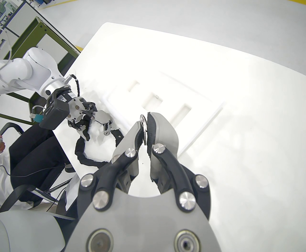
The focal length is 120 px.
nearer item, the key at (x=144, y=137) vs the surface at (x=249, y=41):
the key at (x=144, y=137)
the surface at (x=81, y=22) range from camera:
249 centimeters
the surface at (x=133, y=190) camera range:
31 centimeters
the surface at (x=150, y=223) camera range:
5 centimeters
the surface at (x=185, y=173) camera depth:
7 centimeters
